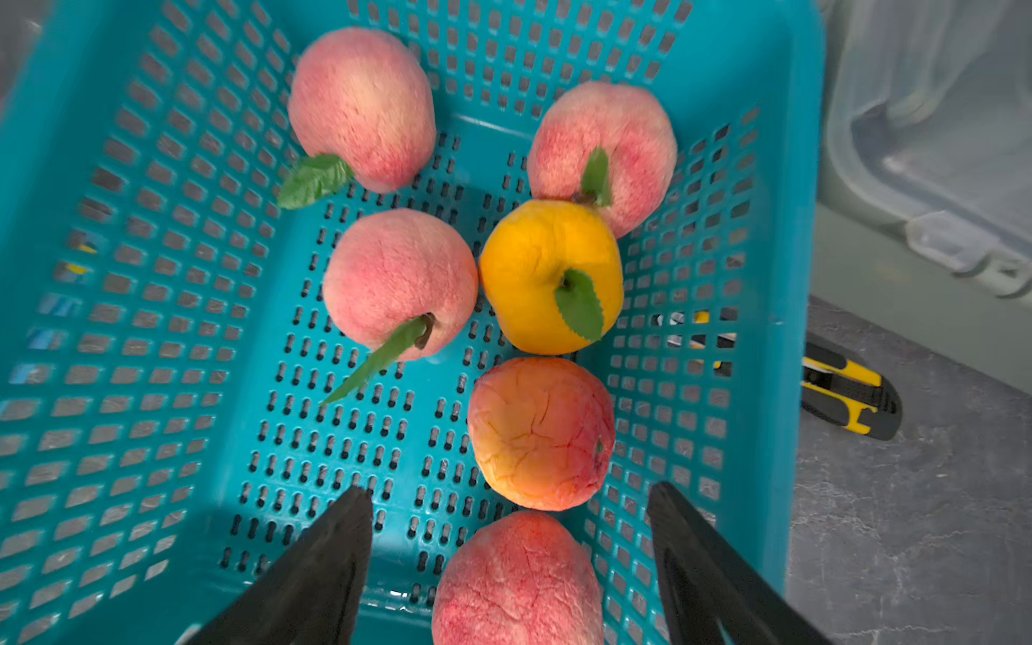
### A hand reaching in from which edge of the photo is more likely to knock the teal basket near column 138, row 279, right or left?
left

### If someone blew on the teal basket near column 138, row 279 from the side facing away from the middle of the photo, which way would it drift in the image, right or left?
right

